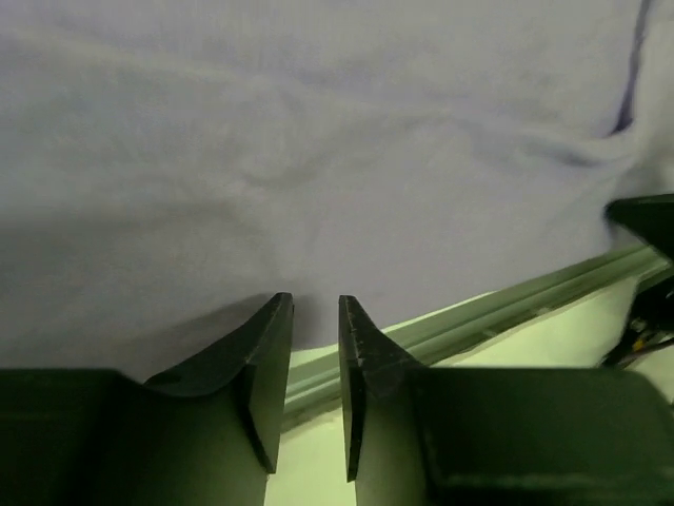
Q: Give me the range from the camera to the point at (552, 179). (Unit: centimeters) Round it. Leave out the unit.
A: 25
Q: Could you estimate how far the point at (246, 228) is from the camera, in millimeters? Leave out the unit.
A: 147
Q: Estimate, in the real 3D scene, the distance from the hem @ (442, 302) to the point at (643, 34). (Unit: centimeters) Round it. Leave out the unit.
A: 22
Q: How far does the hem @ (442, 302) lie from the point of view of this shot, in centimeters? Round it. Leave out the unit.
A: 23
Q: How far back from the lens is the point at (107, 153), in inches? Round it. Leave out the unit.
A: 5
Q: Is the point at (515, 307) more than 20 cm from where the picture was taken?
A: Yes
